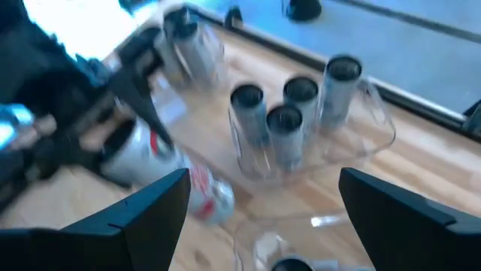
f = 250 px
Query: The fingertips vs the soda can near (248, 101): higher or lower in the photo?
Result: lower
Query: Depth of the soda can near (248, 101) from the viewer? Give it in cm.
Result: around 38.5 cm
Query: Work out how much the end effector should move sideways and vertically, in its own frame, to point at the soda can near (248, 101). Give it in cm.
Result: left by 0.7 cm, down by 2.9 cm
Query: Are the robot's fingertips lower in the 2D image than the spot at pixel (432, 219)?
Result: no
